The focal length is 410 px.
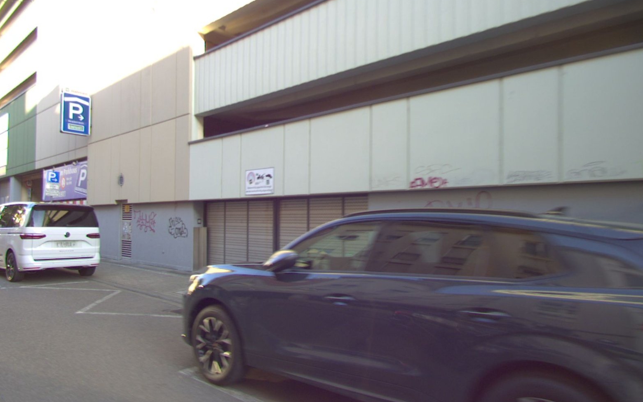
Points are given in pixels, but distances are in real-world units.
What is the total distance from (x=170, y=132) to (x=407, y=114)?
777 cm

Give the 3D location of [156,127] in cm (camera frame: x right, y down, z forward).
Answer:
(-514, -223, 1258)

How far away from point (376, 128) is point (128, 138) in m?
9.93

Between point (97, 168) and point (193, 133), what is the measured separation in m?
6.28

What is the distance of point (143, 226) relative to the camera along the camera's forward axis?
1323cm

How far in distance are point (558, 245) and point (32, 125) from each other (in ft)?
84.2

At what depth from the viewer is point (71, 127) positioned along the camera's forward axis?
15329mm

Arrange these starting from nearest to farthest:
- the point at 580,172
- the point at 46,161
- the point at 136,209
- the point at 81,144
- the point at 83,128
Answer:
the point at 580,172
the point at 136,209
the point at 83,128
the point at 81,144
the point at 46,161

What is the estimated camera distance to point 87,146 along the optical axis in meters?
16.3

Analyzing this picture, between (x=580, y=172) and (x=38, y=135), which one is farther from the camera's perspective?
(x=38, y=135)

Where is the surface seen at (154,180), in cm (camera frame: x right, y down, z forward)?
(-522, -63, 1259)

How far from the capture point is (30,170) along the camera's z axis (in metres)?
21.2

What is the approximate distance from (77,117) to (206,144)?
316 inches

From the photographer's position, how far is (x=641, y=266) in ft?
6.90

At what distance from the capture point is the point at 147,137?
1299 cm

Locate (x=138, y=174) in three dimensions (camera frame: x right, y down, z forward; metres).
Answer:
(-6.08, -0.87, 13.32)

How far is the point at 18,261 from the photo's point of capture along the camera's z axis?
8.98m

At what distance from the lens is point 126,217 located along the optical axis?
14.2m

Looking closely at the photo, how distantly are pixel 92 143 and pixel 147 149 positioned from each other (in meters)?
4.54

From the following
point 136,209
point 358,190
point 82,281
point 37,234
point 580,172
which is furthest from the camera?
point 136,209

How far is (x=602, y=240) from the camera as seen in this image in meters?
2.22

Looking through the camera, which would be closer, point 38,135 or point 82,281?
point 82,281
